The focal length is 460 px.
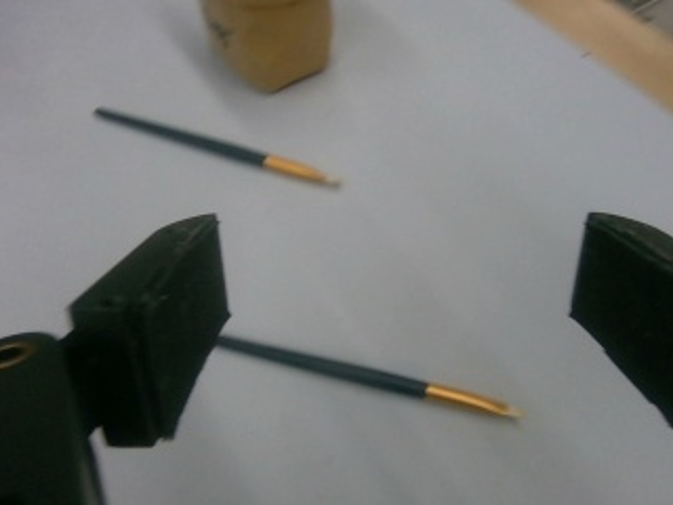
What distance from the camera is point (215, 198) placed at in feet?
0.812

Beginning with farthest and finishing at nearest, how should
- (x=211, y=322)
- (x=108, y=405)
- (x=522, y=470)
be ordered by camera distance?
(x=522, y=470)
(x=211, y=322)
(x=108, y=405)

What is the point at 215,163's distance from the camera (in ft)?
0.850

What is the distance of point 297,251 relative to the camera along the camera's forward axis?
9.11 inches

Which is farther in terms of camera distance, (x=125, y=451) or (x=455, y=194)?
(x=455, y=194)

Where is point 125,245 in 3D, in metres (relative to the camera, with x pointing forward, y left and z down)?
(0.234, 0.105, -0.004)

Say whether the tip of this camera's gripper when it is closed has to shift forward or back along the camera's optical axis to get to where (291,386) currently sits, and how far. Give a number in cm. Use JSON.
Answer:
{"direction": "forward", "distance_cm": 8.8}

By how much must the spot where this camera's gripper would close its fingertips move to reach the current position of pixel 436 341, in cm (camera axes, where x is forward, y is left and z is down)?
(9.6, -3.0, 3.3)

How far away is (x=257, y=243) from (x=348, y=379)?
0.083 meters

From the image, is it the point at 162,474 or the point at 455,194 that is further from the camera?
the point at 455,194

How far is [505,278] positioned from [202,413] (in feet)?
0.501

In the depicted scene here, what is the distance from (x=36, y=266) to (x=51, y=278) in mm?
11

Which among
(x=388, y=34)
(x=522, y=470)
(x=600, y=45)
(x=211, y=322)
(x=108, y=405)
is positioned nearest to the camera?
(x=108, y=405)

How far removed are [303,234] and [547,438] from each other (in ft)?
0.479

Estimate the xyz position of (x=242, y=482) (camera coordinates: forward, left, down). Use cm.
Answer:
(18.2, 3.7, 9.1)

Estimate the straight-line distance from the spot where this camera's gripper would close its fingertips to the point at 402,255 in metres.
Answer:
0.119

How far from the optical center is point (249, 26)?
244 millimetres

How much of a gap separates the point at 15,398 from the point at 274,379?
0.147 meters

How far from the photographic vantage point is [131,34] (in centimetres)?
31.2

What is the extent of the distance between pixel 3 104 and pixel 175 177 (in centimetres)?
12.3

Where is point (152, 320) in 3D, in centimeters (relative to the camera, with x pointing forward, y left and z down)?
(7.3, 2.8, 1.1)

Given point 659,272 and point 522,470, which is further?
point 522,470

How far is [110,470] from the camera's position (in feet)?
0.606

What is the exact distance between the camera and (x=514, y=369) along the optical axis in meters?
0.200

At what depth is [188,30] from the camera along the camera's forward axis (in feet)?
1.032

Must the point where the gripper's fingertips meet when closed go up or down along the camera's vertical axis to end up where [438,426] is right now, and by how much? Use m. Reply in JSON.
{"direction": "down", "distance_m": 0.065}

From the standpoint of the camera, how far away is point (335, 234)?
0.773 ft
